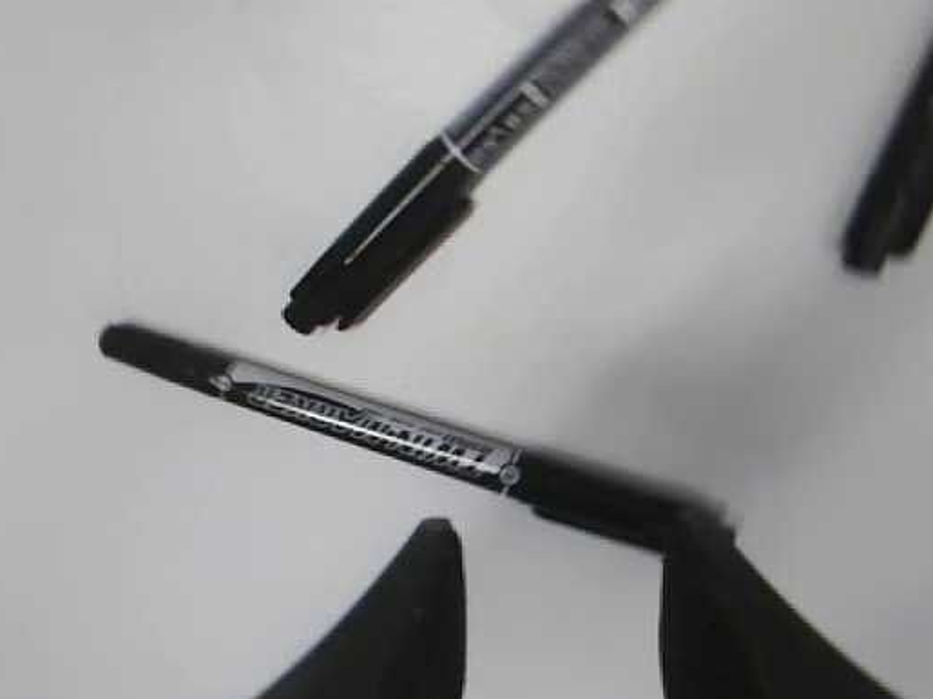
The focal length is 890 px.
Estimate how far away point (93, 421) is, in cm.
19.9
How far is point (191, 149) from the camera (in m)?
0.175
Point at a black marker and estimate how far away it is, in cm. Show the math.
Location: (573, 493)
Endpoints: (101, 348), (669, 523)
Size in pixels = √((669 - 101)² + (523 - 348)²) = 594 px
Actual size ≈ 12.4 cm
Depth = focal length · actual size / size in pixels = 890 · 12.4 / 594 = 18.6 cm
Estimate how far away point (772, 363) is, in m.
0.180
